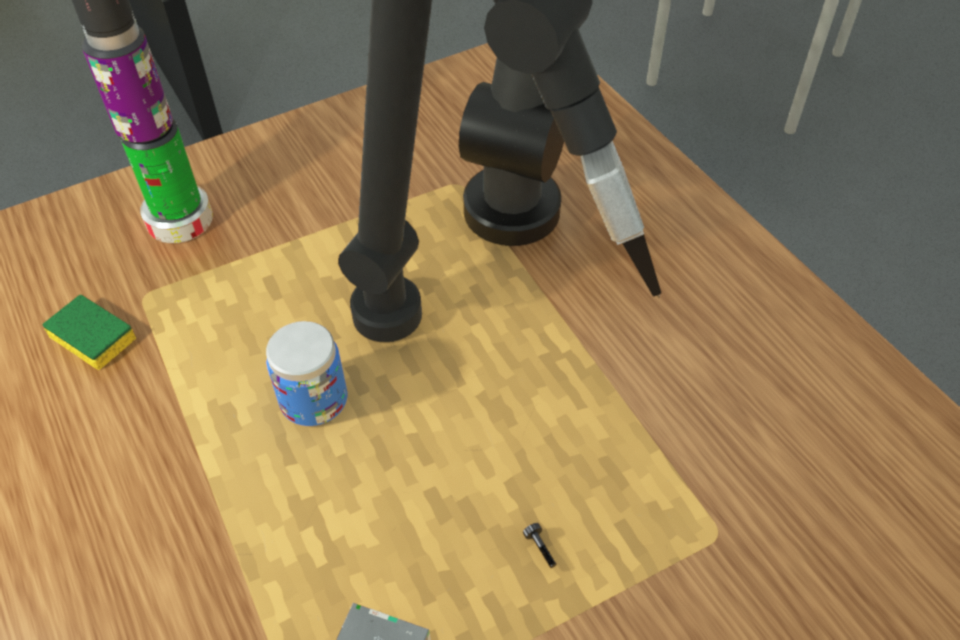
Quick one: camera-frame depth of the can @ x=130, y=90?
99.6 cm
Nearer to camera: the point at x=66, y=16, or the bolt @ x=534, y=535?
The bolt @ x=534, y=535
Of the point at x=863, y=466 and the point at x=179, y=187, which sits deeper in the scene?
The point at x=179, y=187
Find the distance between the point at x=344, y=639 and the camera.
71.7 cm
